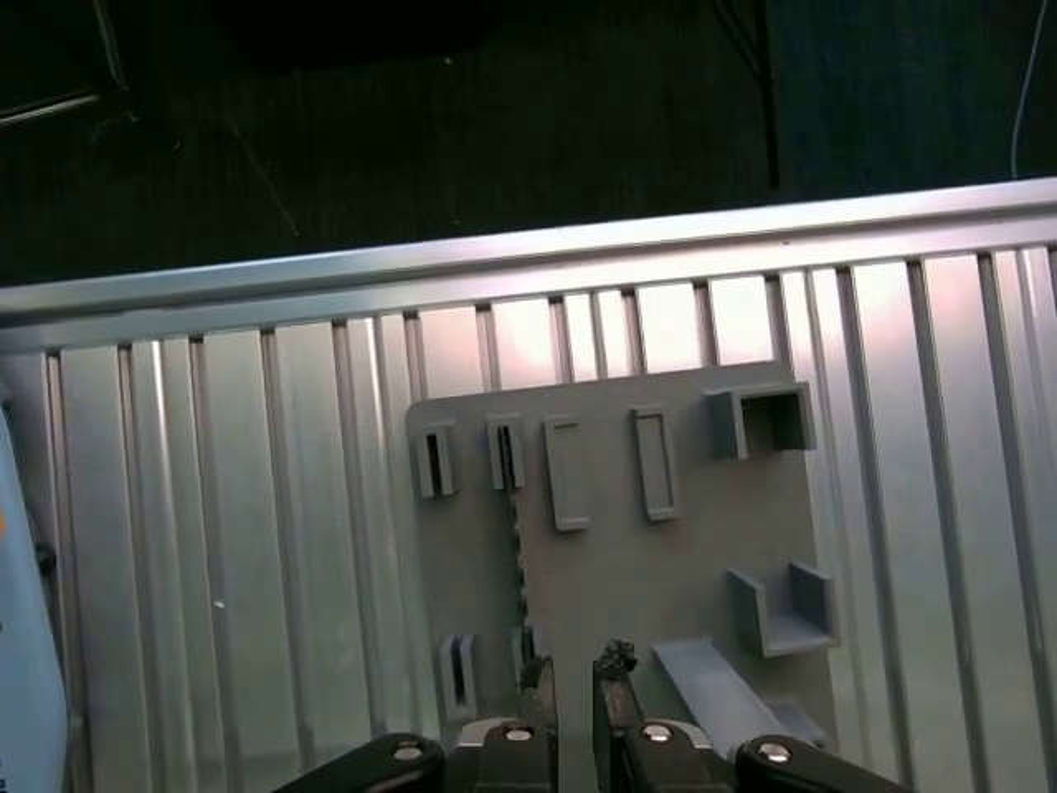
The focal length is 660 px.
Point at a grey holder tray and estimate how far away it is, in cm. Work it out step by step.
Location: (654, 486)
Opposite edges: (429, 603), (814, 558)
Size in pixels = √((814 − 429)² + (603 − 558)²) = 388 px
Physical size ≈ 20.4 cm
Depth = focal length × physical size ÷ size in pixels = 660 × 20.4 ÷ 388 = 34.7 cm
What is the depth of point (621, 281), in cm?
35.7
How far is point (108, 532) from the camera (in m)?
0.35
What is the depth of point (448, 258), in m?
0.36
